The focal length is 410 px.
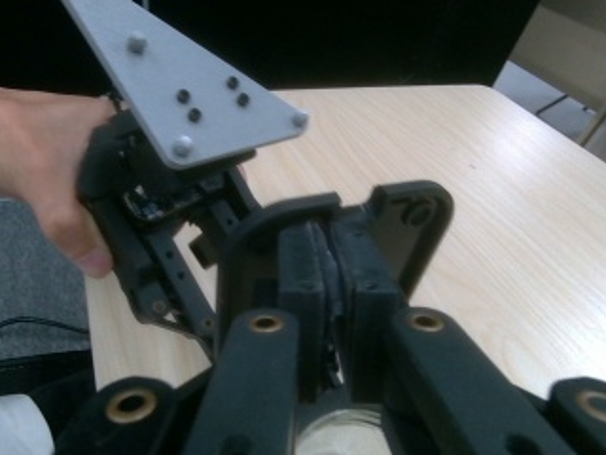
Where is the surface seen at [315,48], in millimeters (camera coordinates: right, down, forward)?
(29, -436, 1005)

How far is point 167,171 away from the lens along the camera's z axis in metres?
0.168

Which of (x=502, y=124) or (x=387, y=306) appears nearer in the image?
(x=387, y=306)

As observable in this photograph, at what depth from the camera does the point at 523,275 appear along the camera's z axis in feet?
1.139

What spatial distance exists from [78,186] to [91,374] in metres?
0.224

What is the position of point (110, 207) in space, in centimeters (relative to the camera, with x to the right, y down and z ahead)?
(-7.7, -0.8, 16.1)

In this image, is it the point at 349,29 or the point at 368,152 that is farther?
the point at 349,29

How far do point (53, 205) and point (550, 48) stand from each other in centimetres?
182.1

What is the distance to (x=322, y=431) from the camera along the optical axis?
0.223 m

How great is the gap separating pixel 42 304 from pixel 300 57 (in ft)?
2.785

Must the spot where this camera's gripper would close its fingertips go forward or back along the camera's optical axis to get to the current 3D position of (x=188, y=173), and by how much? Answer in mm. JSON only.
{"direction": "forward", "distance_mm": 63}

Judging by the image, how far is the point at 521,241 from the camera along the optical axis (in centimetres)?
37.8

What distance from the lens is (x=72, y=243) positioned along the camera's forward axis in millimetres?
152

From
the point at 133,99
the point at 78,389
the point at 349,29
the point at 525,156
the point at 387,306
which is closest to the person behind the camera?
the point at 387,306

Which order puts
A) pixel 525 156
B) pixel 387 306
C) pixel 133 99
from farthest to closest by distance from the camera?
pixel 525 156 → pixel 133 99 → pixel 387 306

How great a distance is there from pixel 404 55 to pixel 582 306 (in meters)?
0.925

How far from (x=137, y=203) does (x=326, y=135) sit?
1.023 ft

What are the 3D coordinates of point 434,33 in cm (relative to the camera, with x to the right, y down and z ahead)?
(34.0, -50.4, 108.3)

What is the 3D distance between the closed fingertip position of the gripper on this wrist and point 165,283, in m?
0.086

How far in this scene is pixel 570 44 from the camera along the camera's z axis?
58.32 inches

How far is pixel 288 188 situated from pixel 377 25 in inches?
32.29

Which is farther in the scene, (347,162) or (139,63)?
(347,162)

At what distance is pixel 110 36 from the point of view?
11.9cm

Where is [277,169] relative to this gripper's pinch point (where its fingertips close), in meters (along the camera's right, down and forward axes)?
(-0.027, -0.061, 0.273)

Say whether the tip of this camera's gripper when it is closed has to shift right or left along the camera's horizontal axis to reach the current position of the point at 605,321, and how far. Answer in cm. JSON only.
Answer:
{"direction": "right", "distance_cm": 22.9}

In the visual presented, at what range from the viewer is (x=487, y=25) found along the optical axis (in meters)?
1.121

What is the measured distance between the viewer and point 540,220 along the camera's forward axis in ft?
1.342
